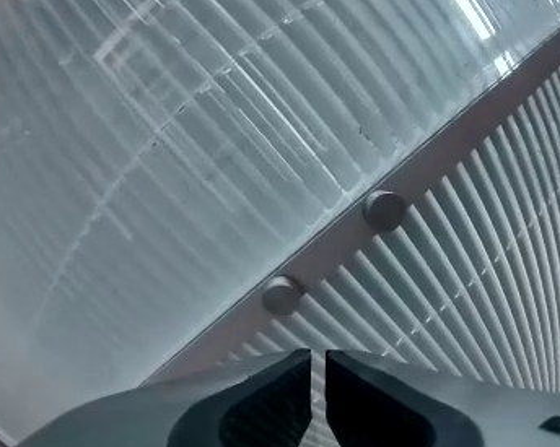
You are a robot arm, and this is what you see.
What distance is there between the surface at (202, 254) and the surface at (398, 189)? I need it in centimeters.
About 17.8 cm.
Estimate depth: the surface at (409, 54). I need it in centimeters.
About 17.5 cm.
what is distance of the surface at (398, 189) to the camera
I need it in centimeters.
About 17.9 cm.
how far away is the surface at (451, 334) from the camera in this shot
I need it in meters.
About 0.256 m.
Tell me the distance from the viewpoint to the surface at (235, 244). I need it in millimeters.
About 220 mm.
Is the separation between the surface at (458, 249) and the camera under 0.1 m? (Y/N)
N.
